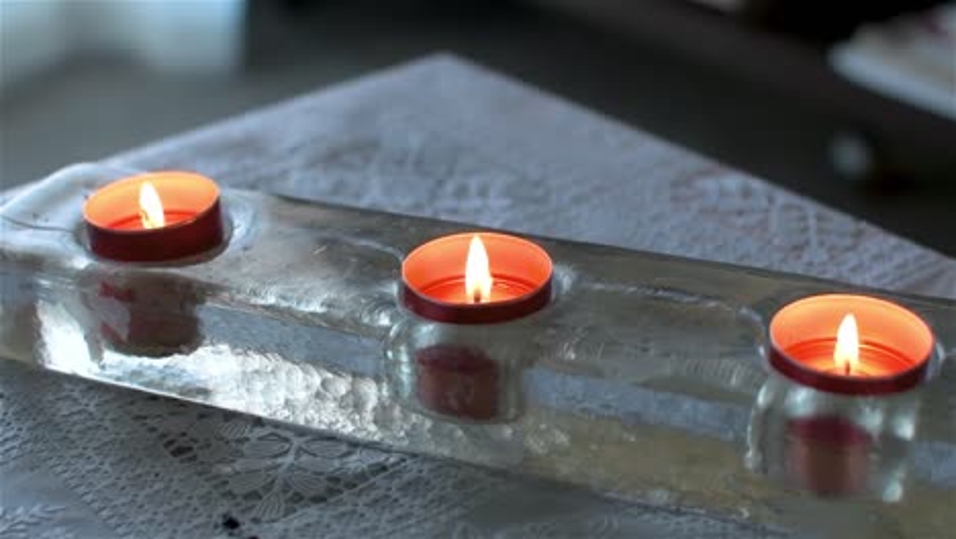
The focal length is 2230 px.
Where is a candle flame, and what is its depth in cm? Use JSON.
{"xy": [479, 272], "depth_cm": 54.3}
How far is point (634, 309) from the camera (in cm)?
53.8
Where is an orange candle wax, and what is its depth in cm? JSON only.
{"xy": [856, 360], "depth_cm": 52.0}
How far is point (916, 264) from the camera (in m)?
0.614
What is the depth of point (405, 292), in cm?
54.0
